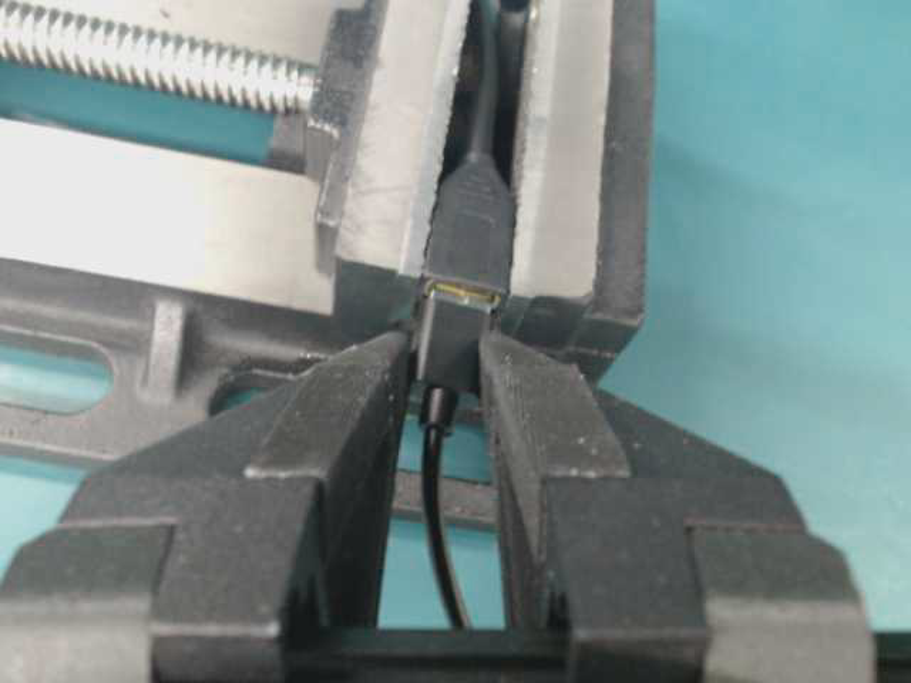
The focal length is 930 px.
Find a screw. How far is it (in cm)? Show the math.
Pixel: (39, 36)
Opposite edges: (148, 87), (159, 31)
Size in pixels = sqrt((159 - 148)^2 + (87 - 31)^2) = 57 px
Actual size ≈ 1.3 cm
Depth = focal length * actual size / size in pixels = 930 * 1.3 / 57 = 21.2 cm
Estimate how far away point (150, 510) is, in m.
0.084
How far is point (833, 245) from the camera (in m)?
0.277
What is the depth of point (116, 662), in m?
0.070
